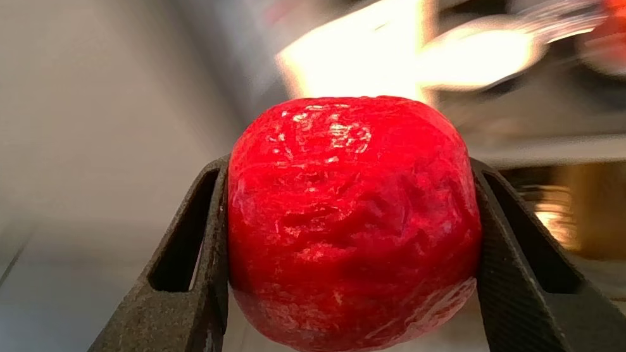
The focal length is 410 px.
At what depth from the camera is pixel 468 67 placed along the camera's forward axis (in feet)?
1.574

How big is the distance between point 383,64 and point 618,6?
9.82 inches

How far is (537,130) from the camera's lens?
41.1 cm

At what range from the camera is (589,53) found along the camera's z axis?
432 mm

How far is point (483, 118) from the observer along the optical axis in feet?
1.428

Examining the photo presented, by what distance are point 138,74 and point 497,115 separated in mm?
351

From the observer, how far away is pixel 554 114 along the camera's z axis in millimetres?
414

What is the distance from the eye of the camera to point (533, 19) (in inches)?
19.09

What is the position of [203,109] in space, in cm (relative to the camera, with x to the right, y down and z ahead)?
(-7.3, -4.4, 27.4)

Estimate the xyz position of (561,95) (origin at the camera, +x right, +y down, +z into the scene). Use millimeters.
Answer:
(259, -84, 424)

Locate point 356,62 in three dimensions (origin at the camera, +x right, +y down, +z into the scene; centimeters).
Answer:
(5.8, -15.0, 54.4)

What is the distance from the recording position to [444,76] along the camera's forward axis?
1.588ft

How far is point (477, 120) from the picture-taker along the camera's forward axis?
435 millimetres

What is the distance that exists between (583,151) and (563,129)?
2.9 cm

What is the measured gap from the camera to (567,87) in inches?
16.78
